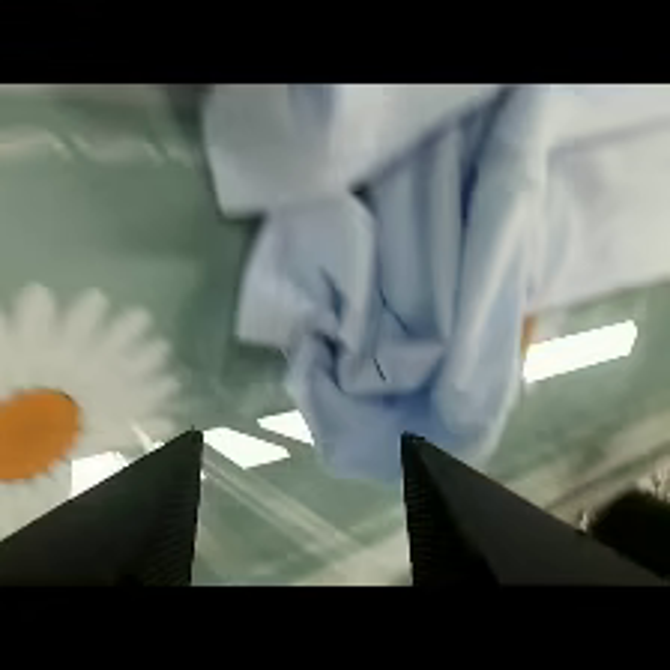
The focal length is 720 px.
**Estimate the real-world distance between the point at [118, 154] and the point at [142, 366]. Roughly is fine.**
8cm

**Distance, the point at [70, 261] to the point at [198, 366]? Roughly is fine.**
7cm

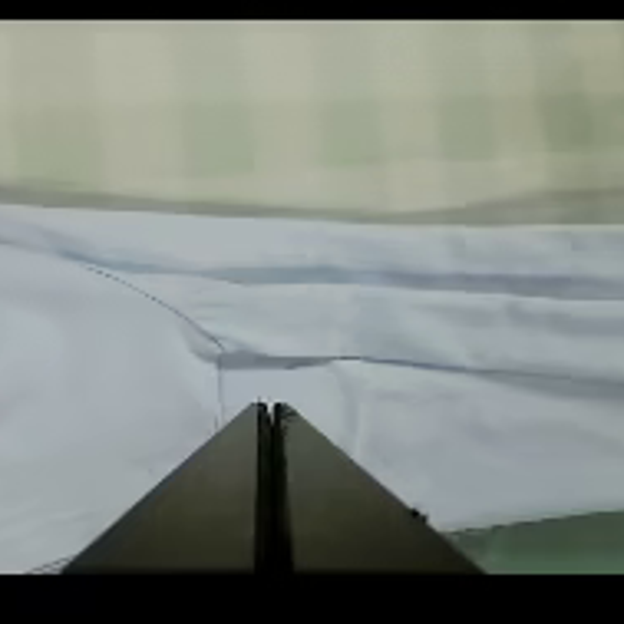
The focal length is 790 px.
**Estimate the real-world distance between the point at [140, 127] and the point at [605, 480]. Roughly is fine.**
30cm

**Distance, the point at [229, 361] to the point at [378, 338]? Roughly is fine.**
8cm

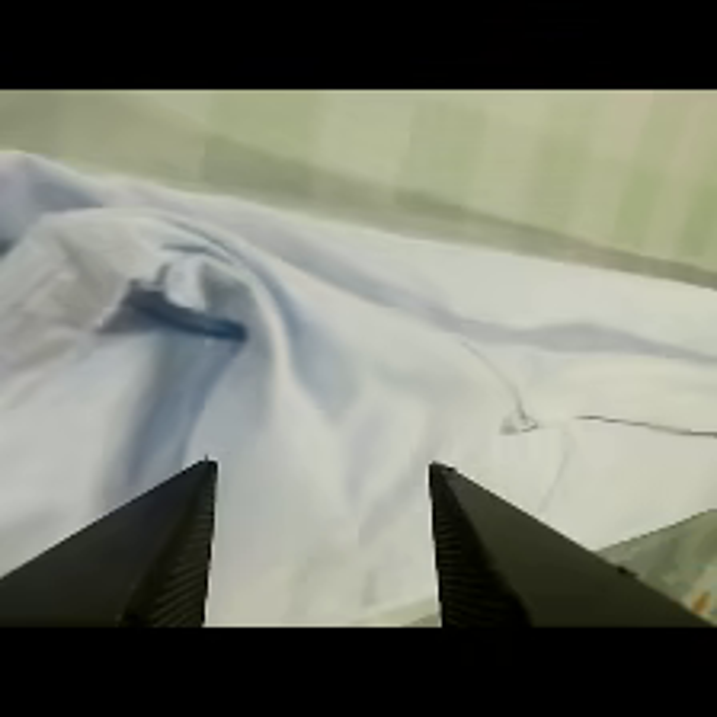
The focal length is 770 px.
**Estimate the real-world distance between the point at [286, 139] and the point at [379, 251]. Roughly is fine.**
6cm

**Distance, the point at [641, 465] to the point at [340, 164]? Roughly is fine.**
32cm

